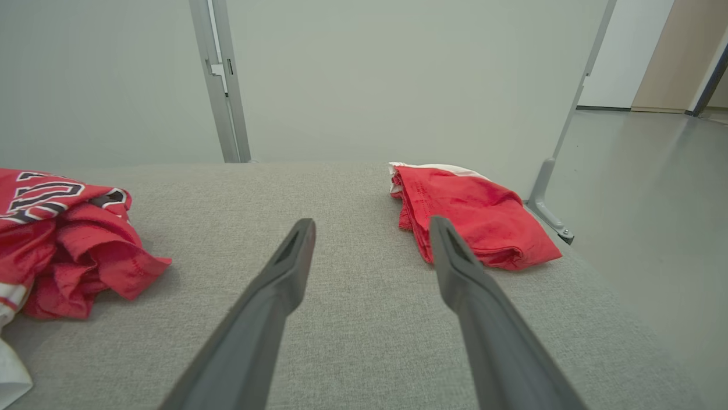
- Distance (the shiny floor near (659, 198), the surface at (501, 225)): 161.5 centimetres
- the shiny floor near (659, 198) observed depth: 130.4 centimetres
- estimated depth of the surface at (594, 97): 300.1 centimetres
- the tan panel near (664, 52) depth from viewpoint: 282.3 centimetres
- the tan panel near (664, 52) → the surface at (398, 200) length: 426.4 centimetres
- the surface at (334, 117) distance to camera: 78.6 centimetres
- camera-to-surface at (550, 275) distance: 29.3 centimetres
